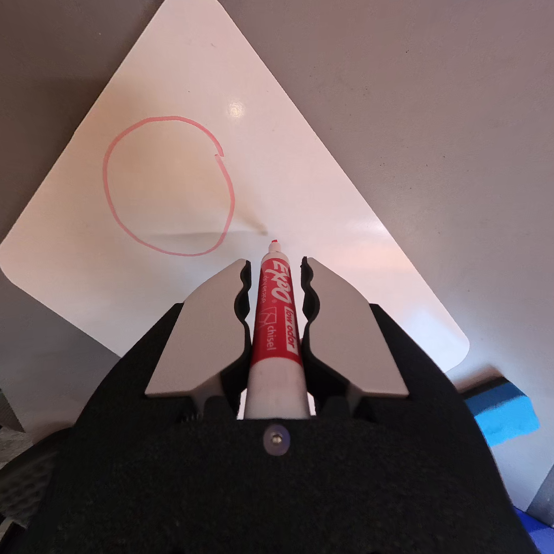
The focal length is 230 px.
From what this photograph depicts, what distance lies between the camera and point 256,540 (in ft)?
0.123

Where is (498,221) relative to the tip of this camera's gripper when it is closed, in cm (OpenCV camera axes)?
(15.7, -3.1, 2.0)

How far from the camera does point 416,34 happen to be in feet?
0.420

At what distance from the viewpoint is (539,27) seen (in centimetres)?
12.7

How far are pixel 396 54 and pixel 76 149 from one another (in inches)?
7.79

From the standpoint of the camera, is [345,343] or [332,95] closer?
[345,343]

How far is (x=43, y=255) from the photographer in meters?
0.169

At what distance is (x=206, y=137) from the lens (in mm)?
144

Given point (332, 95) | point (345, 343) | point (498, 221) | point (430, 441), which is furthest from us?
point (498, 221)

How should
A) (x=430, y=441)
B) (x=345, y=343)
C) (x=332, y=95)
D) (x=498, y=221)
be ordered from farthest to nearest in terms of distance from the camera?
1. (x=498, y=221)
2. (x=332, y=95)
3. (x=345, y=343)
4. (x=430, y=441)

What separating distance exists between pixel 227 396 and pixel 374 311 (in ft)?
0.199

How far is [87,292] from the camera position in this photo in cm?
17.9

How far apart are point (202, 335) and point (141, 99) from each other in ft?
0.482

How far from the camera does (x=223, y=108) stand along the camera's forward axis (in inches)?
5.45

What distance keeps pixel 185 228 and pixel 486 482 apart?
0.574ft

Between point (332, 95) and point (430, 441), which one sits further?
point (332, 95)

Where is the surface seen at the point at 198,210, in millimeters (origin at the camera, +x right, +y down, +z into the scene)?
(-54, -45, 159)

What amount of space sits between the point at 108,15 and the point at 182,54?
0.041 metres

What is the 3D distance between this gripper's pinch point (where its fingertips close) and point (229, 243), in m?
0.044

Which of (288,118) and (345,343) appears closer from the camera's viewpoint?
(345,343)

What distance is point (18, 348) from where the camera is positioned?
0.652 ft

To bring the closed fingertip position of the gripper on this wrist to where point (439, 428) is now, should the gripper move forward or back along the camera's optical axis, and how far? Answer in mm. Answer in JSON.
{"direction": "back", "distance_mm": 89}

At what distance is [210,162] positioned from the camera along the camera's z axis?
0.149 metres

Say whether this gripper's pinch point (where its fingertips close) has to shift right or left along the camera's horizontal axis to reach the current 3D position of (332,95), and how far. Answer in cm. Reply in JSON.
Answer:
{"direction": "right", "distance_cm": 3.3}

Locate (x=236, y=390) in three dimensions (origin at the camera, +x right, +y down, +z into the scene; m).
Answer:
(-0.013, 0.036, 0.073)

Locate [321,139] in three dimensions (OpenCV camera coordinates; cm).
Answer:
(2.8, -8.6, 14.6)

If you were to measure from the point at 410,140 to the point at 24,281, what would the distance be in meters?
0.290
